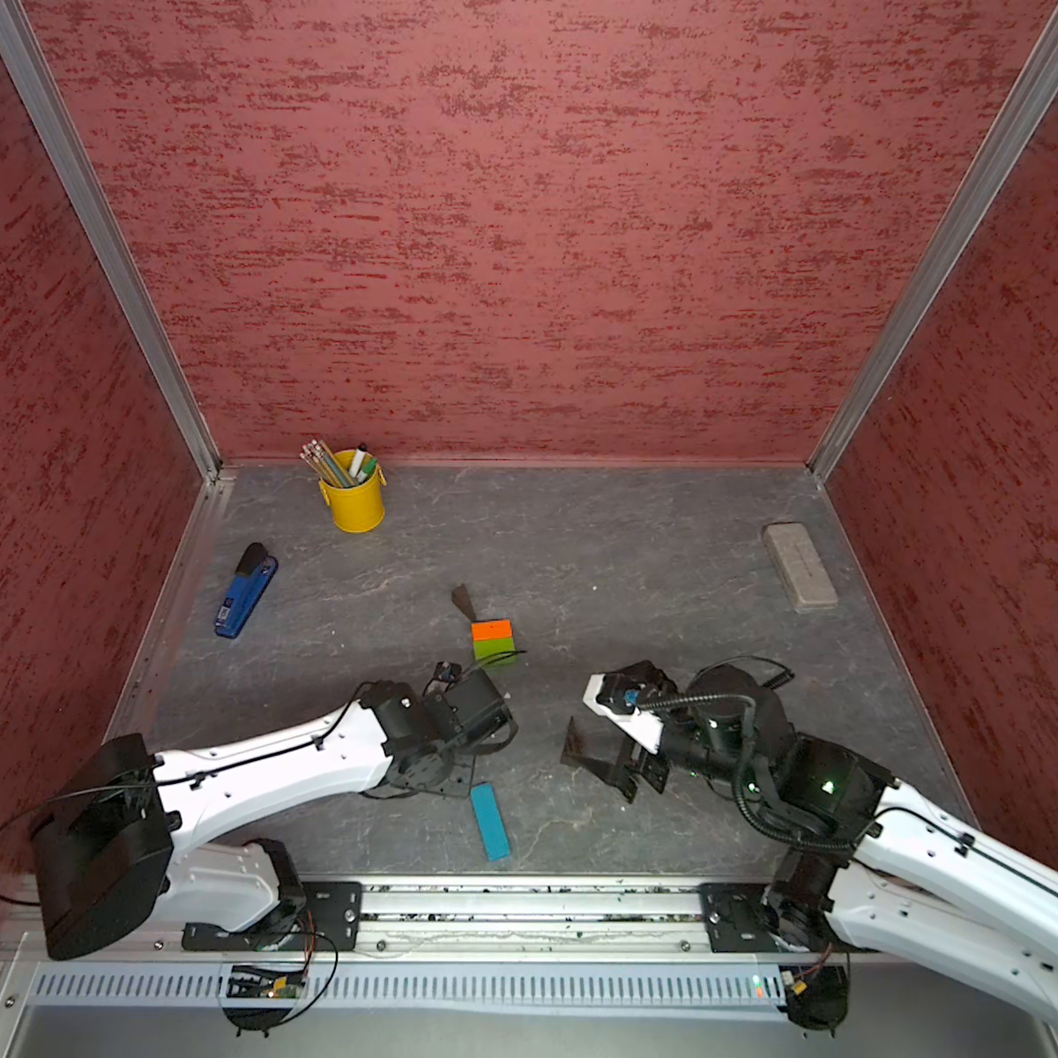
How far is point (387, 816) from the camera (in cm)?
83.1
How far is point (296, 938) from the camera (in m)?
0.736
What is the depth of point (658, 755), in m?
0.637
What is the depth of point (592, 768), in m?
0.662
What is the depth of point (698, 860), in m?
0.804
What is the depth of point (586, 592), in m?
1.056
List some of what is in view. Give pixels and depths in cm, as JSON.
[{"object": "orange rectangular block", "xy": [488, 629], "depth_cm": 97.7}, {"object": "white slotted cable duct", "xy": [182, 984], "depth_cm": 71.7}, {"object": "teal long block", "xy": [485, 800], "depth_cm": 83.4}, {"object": "yellow pencil cup", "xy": [357, 509], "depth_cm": 110.9}]
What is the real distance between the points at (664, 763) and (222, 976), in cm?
55.6
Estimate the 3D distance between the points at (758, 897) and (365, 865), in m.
0.479
